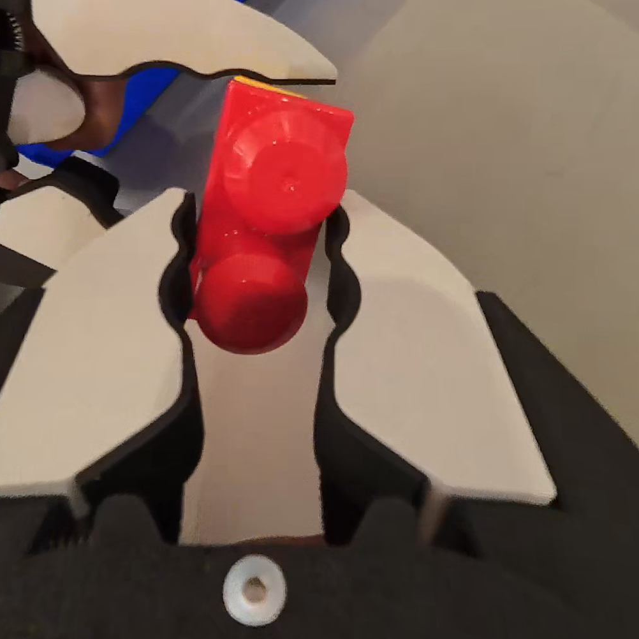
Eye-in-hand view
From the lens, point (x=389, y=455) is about 0.071 m away.
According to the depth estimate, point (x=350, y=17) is 0.273 m from the camera.
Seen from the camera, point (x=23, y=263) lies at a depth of 0.155 m.
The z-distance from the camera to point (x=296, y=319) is 0.121 m.
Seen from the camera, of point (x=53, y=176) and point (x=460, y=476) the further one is point (x=53, y=176).
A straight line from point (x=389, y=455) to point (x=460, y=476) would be 0.009 m long.
